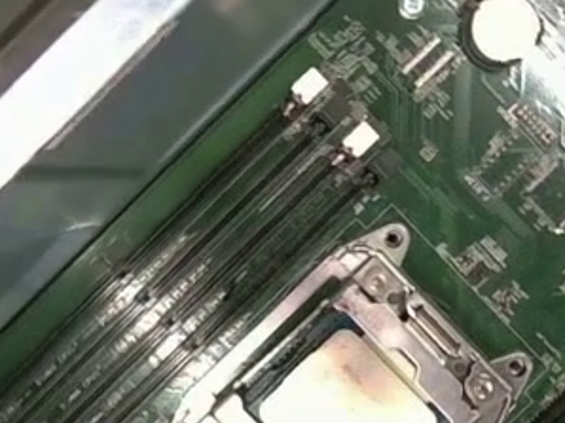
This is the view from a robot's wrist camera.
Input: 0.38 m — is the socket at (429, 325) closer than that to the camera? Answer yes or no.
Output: yes
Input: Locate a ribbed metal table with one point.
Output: I can't spot any ribbed metal table.
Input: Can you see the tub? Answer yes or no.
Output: no
